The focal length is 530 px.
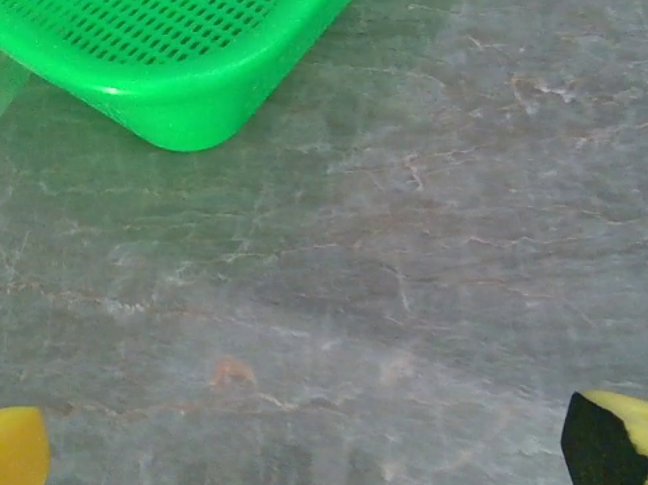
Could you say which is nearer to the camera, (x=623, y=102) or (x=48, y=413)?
(x=48, y=413)

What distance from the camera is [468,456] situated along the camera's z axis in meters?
0.23

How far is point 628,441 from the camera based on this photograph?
79mm

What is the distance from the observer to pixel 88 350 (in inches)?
9.13

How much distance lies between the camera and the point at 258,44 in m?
0.18

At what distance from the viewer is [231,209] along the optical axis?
0.871ft

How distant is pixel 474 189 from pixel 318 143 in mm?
87

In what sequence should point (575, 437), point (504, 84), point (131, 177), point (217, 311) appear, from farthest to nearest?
point (504, 84) → point (131, 177) → point (217, 311) → point (575, 437)

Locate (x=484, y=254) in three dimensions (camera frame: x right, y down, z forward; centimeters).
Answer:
(8.0, 0.6, 26.7)

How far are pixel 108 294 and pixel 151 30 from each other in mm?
159

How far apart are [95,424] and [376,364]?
0.408 ft

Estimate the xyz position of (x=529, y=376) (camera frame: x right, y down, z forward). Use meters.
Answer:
(0.093, 0.060, 0.244)

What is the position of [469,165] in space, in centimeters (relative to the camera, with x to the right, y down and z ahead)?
(7.9, -4.2, 28.7)

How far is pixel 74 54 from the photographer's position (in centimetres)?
17.7

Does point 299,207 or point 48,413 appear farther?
point 299,207

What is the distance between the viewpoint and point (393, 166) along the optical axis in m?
0.28

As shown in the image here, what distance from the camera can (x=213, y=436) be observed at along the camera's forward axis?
0.730 feet

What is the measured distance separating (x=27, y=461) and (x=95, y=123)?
0.23 metres

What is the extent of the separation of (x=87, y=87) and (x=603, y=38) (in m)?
0.31

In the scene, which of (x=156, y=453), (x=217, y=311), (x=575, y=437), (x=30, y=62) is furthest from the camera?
(x=217, y=311)

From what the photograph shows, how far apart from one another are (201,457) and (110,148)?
0.16 m

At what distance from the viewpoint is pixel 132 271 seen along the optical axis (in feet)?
0.81
